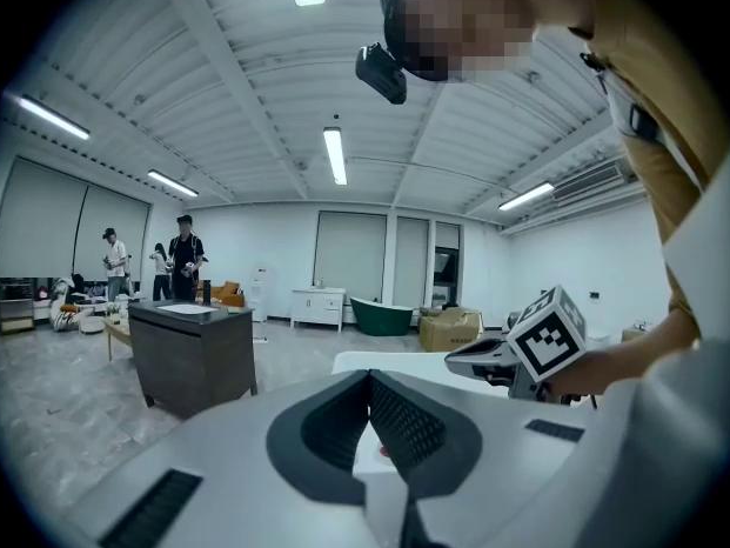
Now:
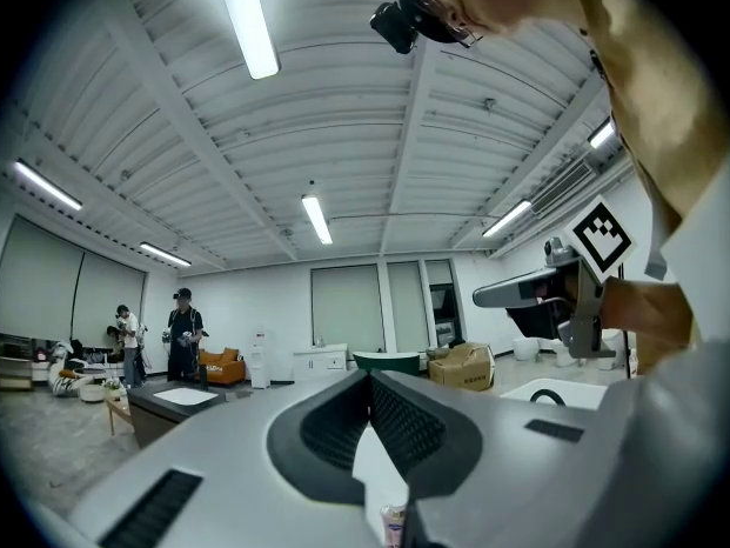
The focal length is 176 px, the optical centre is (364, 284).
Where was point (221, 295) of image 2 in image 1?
[226, 229]
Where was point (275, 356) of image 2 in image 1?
[274, 292]
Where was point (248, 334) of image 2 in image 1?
[250, 269]
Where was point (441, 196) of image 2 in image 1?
[466, 157]
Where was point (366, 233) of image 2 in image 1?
[382, 180]
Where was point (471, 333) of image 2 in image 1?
[466, 300]
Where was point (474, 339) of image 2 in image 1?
[467, 305]
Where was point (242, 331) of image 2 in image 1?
[244, 265]
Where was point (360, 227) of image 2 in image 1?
[377, 173]
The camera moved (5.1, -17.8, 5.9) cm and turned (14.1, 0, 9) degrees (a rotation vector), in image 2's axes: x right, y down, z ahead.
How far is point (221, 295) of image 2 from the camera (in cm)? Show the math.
Same point in image 1: (226, 229)
Lens distortion: too large to triangulate
Depth by eye ≈ 362.3 cm
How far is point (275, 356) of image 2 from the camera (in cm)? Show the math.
Same point in image 1: (274, 292)
Lens distortion: too large to triangulate
Depth by eye ≈ 337.7 cm
